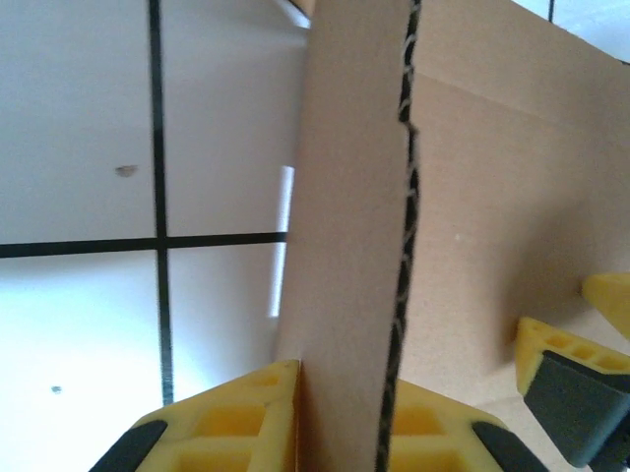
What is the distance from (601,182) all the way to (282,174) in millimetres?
224

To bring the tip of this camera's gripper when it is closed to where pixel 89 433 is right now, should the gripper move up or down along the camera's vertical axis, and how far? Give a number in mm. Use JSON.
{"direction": "down", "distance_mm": 29}

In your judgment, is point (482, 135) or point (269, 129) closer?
point (269, 129)

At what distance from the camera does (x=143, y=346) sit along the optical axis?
13.0 cm

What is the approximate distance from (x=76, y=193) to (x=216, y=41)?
6.6 centimetres

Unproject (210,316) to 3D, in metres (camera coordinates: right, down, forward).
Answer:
(-0.037, 0.028, 0.139)

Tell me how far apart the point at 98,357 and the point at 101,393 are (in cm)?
1.3

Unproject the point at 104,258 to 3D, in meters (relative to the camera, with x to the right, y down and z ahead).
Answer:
(-0.065, 0.006, 0.121)

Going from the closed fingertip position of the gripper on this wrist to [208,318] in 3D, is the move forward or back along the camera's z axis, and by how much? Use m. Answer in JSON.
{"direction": "forward", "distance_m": 0.045}

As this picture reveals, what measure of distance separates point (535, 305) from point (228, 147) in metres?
0.200

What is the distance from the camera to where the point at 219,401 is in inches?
2.80

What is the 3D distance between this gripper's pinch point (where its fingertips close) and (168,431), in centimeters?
4.1

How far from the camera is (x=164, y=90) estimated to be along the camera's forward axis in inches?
4.87

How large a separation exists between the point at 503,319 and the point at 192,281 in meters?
0.173

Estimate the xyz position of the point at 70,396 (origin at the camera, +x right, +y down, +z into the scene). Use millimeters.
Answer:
(-76, 50, 121)

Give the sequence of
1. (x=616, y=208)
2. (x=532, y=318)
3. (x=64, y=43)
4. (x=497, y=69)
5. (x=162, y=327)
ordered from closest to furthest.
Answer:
(x=64, y=43) < (x=162, y=327) < (x=497, y=69) < (x=532, y=318) < (x=616, y=208)

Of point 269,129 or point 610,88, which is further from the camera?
point 610,88

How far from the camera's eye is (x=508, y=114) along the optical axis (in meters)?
0.200

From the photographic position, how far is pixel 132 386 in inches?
5.10

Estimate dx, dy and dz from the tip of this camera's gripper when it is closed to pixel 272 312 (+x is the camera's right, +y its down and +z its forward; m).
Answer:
(-0.017, -0.006, 0.057)

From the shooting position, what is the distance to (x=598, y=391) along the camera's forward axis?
0.164 metres

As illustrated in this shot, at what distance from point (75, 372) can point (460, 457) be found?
116mm

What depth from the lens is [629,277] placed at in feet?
0.777

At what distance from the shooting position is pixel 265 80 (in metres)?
0.138

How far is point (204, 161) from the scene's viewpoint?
0.433ft

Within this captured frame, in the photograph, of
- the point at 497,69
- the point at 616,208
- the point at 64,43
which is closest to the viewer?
the point at 64,43

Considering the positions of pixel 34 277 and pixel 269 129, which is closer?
pixel 34 277
